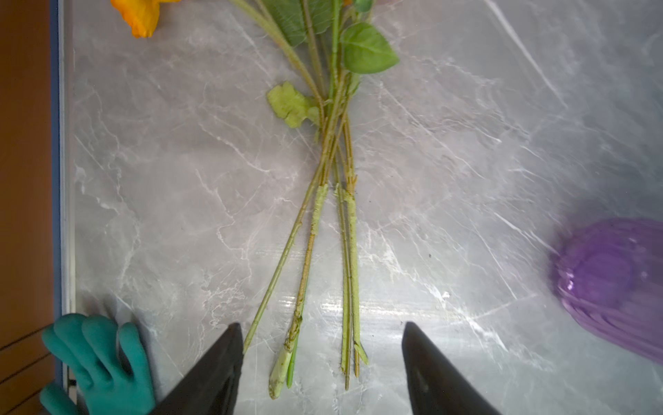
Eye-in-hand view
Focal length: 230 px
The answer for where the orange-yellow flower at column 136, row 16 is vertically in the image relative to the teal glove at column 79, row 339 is up.
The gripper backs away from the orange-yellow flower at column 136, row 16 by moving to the right.
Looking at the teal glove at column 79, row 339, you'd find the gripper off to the right in this shot.
